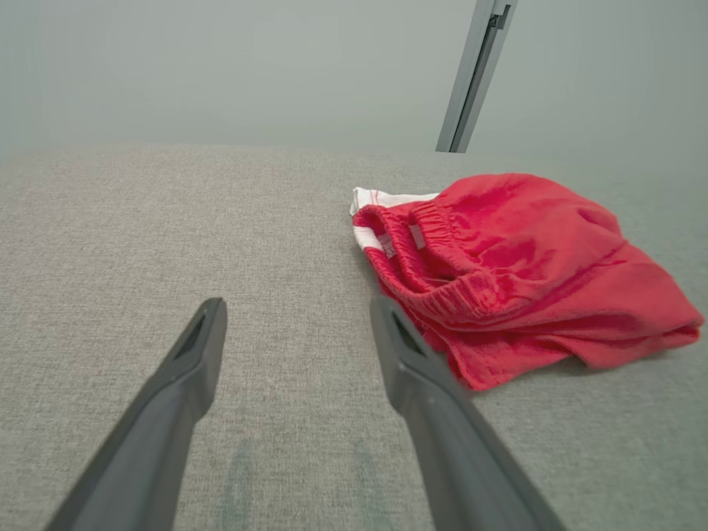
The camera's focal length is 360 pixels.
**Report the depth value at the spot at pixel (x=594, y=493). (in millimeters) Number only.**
149

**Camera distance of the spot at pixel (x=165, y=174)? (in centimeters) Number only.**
31.1

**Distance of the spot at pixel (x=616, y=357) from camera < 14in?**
yes

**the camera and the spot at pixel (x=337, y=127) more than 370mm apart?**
yes

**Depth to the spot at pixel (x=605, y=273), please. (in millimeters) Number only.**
180

